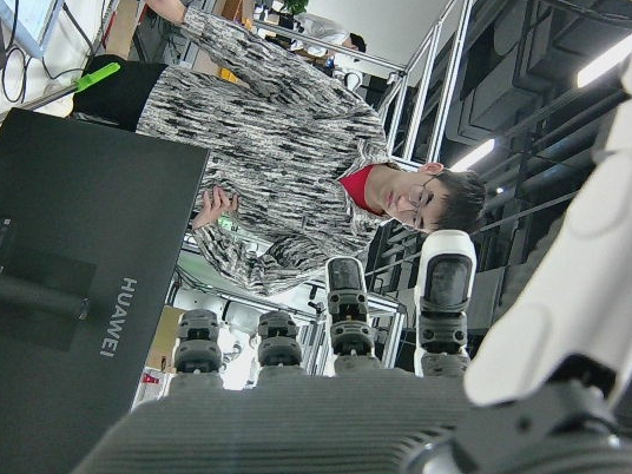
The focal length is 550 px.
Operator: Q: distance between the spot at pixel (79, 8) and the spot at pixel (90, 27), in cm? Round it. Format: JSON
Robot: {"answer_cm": 7}
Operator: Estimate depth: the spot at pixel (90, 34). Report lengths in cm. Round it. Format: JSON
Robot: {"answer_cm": 111}
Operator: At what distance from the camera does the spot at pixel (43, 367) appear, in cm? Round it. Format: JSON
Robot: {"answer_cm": 71}
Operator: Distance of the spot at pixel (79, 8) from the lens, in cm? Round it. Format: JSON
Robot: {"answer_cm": 103}
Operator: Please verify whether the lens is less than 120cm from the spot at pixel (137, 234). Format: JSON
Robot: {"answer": true}
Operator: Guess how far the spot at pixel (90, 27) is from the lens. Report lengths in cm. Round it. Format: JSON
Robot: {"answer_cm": 110}
